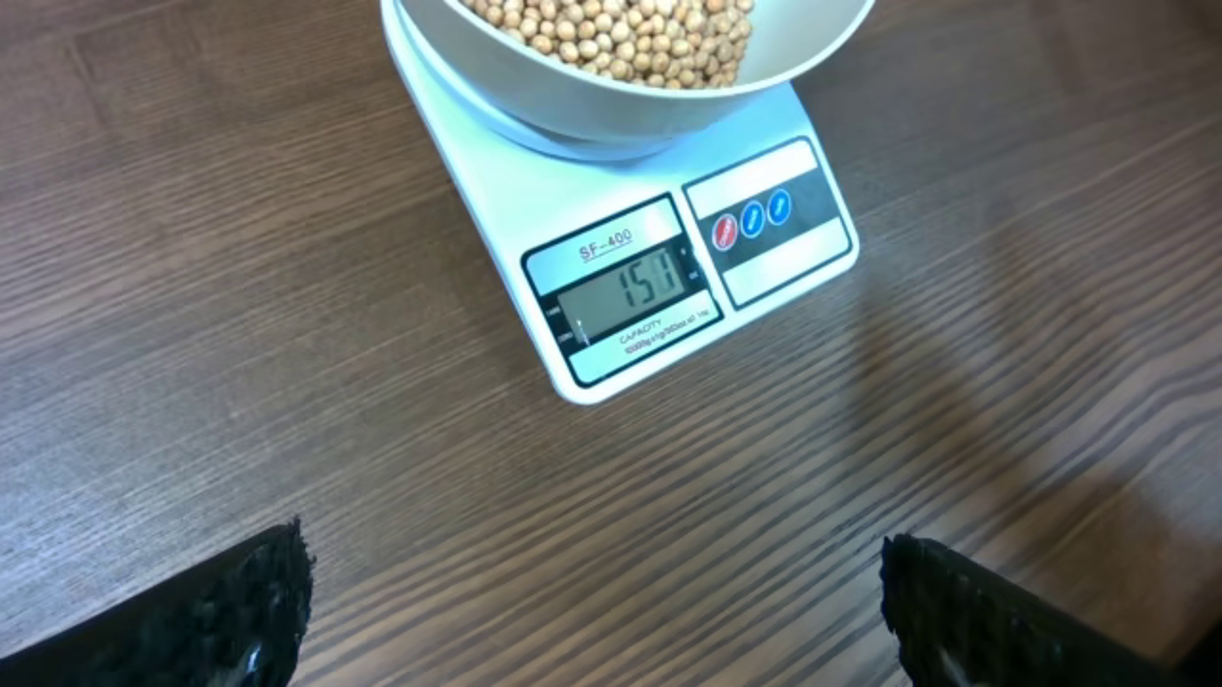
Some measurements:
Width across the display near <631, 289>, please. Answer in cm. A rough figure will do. Around 2 cm, I'd say.
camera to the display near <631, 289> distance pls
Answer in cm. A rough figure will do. 24 cm.
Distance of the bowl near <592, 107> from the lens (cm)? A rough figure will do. Approximately 17 cm.
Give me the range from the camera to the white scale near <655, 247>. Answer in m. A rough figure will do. Depth: 0.24 m.
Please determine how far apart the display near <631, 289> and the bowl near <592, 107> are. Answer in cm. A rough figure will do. I'd say 8 cm.
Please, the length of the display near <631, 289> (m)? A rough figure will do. 0.05 m.
